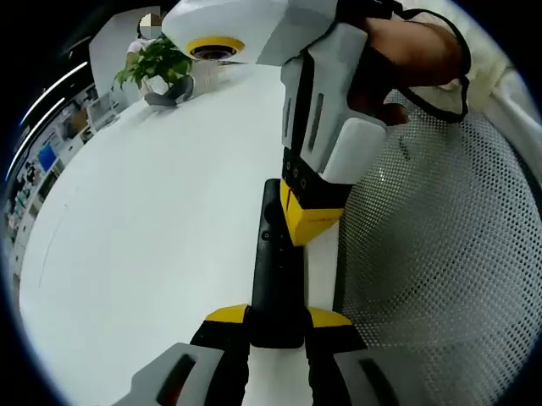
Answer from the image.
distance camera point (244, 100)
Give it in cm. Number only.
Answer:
37.0
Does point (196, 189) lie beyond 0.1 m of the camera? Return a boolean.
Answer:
True
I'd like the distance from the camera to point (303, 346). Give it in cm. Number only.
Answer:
10.7
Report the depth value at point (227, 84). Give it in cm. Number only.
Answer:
50.1
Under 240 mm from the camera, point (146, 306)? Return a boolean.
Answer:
True
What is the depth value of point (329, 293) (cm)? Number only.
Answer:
12.9
